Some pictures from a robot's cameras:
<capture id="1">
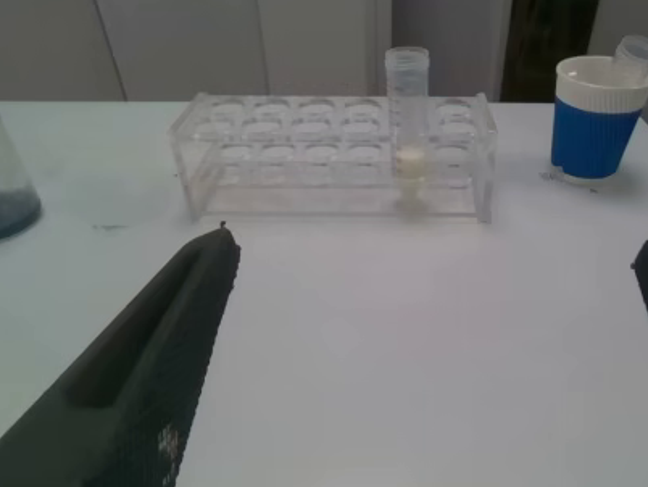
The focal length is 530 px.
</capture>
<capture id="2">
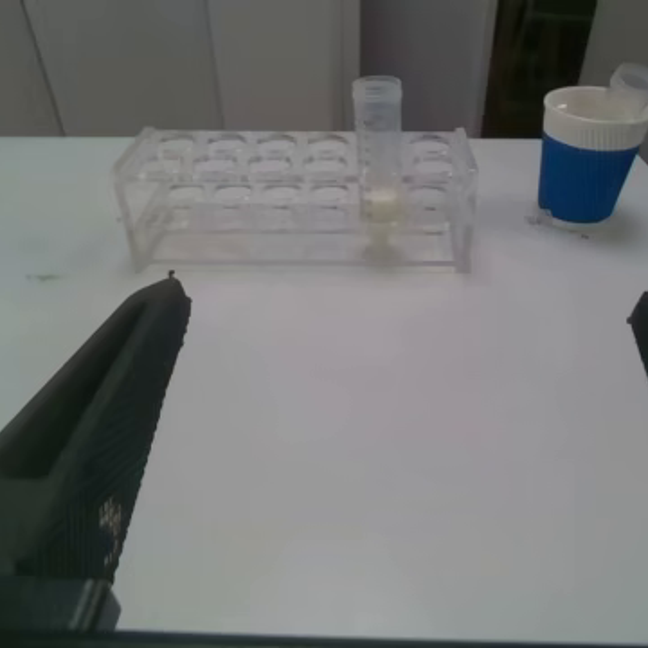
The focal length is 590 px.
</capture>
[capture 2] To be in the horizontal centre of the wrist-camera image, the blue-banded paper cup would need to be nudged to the left.
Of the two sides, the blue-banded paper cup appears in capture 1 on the right.
